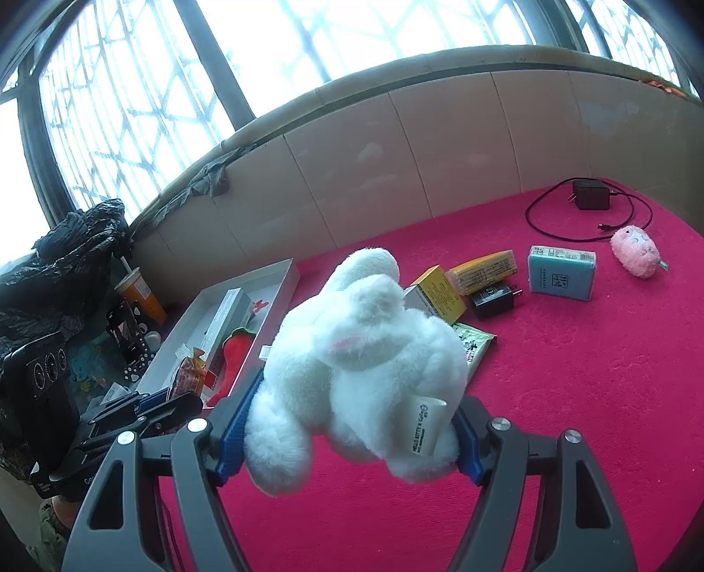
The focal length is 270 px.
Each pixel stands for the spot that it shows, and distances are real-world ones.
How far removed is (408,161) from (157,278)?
69.5 centimetres

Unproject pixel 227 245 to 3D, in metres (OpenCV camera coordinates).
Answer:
(-0.269, -0.120, 0.554)

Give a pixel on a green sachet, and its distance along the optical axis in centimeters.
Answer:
[475,348], 22.1 centimeters

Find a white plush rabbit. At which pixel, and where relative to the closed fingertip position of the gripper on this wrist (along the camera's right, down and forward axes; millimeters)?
[365,370], offset (4, -17, -55)

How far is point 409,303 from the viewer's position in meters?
0.244

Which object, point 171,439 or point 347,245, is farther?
point 347,245

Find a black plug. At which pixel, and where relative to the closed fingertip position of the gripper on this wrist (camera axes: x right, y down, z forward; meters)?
(493, 302), offset (0.144, -0.034, 0.116)

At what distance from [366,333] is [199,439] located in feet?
0.202

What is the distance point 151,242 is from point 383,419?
0.732 meters

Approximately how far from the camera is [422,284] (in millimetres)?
251

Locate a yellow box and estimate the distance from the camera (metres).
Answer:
[440,293], 0.255 metres

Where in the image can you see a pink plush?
(638,251)

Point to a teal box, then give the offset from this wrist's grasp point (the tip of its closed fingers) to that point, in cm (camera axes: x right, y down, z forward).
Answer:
[561,273], offset (20.9, -6.2, 7.7)

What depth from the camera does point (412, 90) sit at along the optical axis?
34.9cm

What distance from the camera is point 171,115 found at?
546mm

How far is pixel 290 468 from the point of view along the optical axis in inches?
2.94

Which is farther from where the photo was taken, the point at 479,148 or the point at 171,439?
the point at 479,148

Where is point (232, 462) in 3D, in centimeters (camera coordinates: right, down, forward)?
(-3.7, 5.2, 7.0)

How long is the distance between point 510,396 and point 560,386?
0.151 ft

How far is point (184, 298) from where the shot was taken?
0.657 meters

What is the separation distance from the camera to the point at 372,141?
411 millimetres

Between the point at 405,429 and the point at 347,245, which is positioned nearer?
the point at 405,429

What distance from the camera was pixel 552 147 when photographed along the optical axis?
357mm
